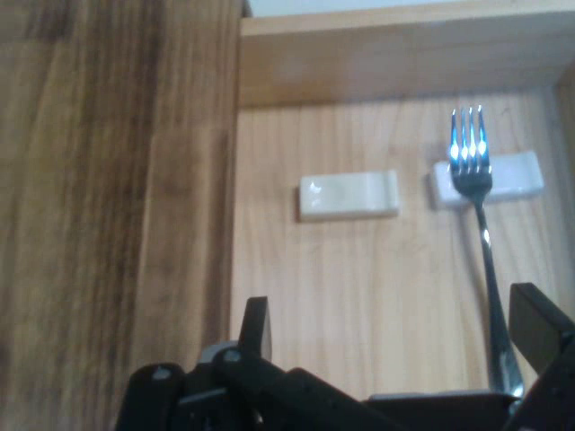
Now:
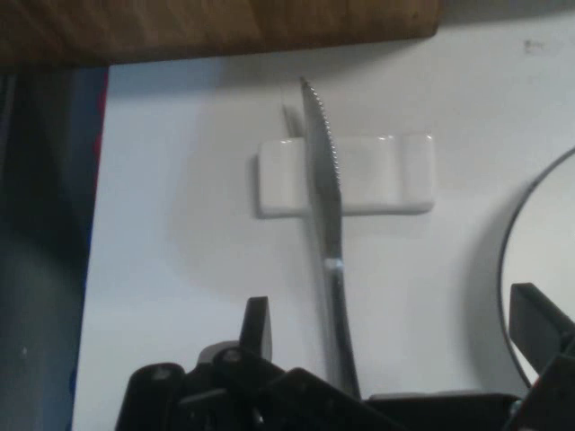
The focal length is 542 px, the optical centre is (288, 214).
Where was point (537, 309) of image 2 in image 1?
on the gripper
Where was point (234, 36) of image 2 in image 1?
out of view
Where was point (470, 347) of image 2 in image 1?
out of view
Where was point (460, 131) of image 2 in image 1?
out of view
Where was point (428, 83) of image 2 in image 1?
out of view
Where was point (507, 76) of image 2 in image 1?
out of view
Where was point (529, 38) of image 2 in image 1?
out of view
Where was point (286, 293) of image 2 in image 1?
out of view
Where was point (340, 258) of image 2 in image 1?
out of view
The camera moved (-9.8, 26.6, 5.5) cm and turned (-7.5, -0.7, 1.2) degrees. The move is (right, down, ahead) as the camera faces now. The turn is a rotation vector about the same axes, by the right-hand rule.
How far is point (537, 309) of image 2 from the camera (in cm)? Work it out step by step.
Match in image 1: it moves with the camera, so can't triangulate
Depth by eye ≈ 15.1 cm
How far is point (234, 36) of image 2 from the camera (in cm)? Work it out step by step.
Match in image 1: out of view, so can't triangulate
Depth by eye ≈ 34.3 cm
